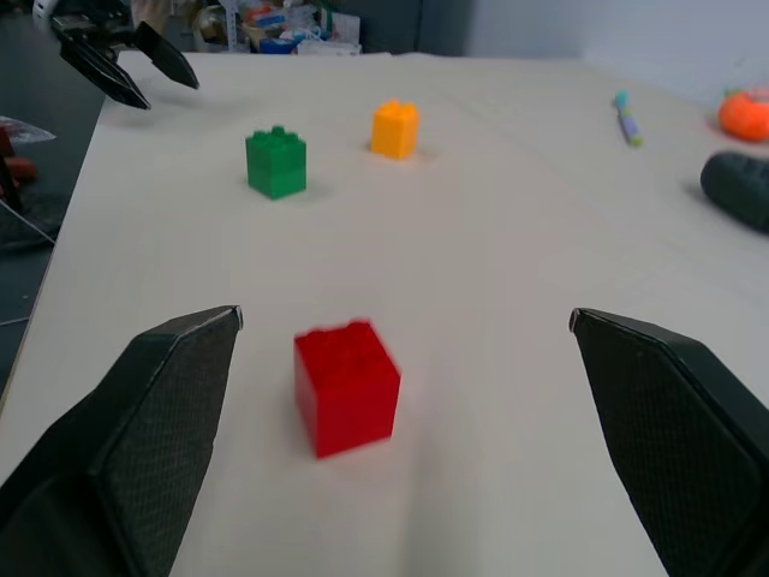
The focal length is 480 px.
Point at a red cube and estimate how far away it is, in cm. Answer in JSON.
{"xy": [345, 388], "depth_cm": 16.2}
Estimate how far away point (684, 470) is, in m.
0.066
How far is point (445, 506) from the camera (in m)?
0.165
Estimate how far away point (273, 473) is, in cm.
17.1
